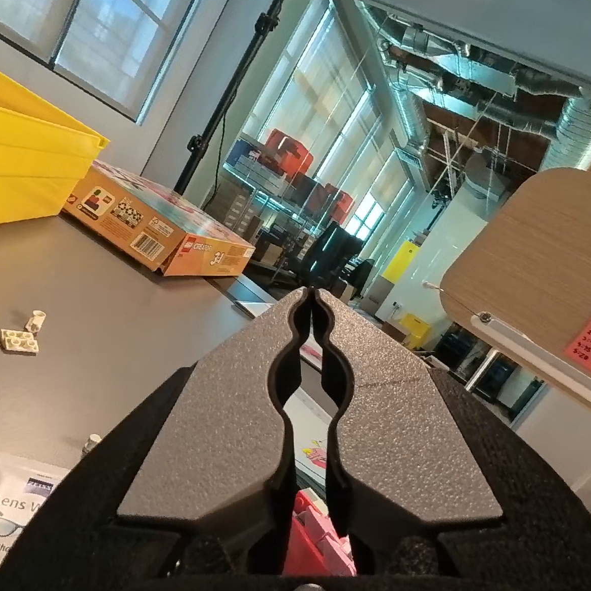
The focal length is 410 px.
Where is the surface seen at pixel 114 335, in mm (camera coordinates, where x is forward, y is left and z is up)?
(312, 135, -34)

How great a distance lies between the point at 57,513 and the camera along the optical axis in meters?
0.064

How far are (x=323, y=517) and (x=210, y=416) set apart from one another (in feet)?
0.467

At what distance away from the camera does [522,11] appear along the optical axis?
2.653 meters

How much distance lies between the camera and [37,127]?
0.332 m

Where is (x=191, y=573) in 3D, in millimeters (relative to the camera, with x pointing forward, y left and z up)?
(55, 14, -40)

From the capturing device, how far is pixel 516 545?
56 mm

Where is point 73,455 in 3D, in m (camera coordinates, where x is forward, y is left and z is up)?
(0.190, 0.103, -0.077)

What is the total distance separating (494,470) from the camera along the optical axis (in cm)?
6.8

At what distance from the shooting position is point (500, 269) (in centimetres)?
46.6

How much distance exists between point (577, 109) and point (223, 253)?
4.028m

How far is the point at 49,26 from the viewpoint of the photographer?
2743 millimetres

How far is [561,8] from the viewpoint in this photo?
2555 millimetres

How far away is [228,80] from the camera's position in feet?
11.322
